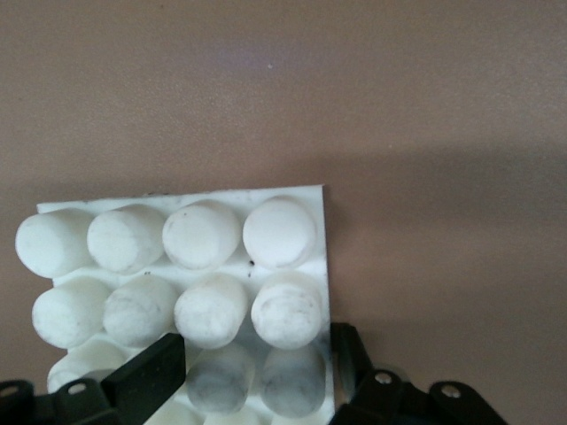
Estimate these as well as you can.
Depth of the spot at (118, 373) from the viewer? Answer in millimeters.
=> 113 mm from the camera.
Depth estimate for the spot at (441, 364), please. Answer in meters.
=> 0.149 m from the camera.
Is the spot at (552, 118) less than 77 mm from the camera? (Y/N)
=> N
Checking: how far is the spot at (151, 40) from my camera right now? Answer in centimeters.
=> 13.7 cm or so.
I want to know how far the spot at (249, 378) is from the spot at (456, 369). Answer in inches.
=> They're about 3.6 in apart.
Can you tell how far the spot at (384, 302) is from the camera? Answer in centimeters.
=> Looks like 14.7 cm.
